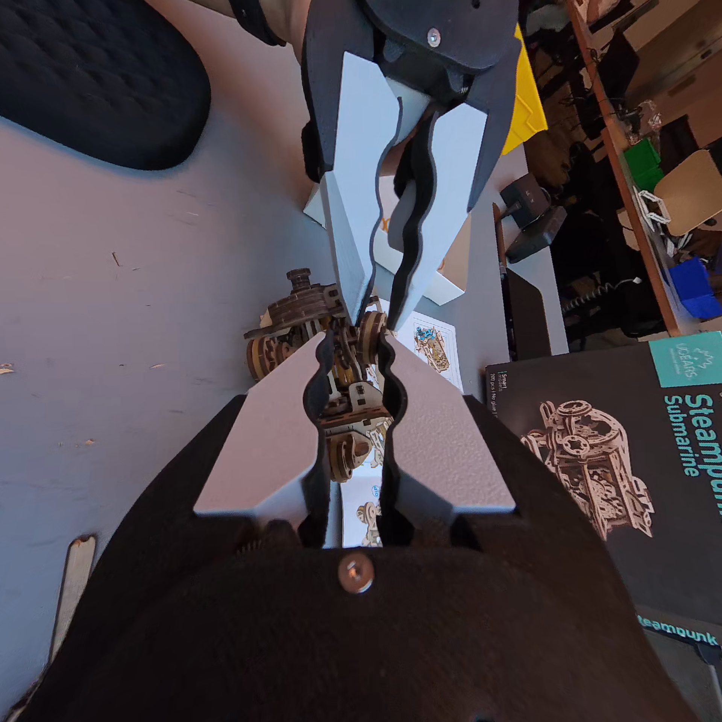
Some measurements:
I want to know how far point [160, 134] is from the camera. A rough figure will do. Use a full sentence.
The estimated depth of point [160, 134] from the camera is 0.2m.

Distance of point [662, 551] from the lens? A rough figure will do. Use a full sentence.
The distance from the camera to point [662, 551] is 0.2m.

How much distance separates the camera from point [564, 13]? A rough figure will do. Use a full sentence.
In camera coordinates, point [564, 13] has a depth of 2.8m.

